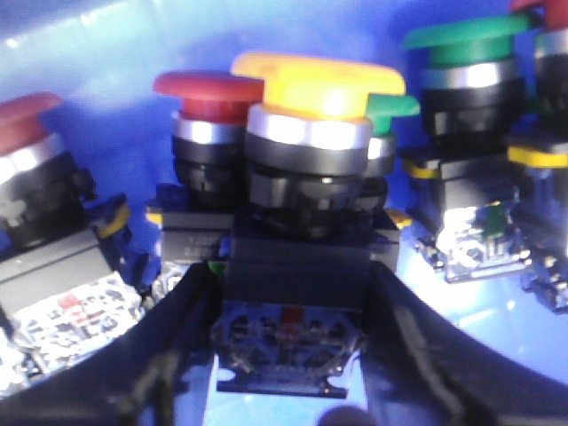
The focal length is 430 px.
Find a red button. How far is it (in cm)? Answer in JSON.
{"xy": [22, 129], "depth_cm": 12.3}
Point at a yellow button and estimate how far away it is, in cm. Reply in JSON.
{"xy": [312, 88], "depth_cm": 9.1}
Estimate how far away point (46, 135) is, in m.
0.129
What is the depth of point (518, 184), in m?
0.127
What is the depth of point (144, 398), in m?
0.060
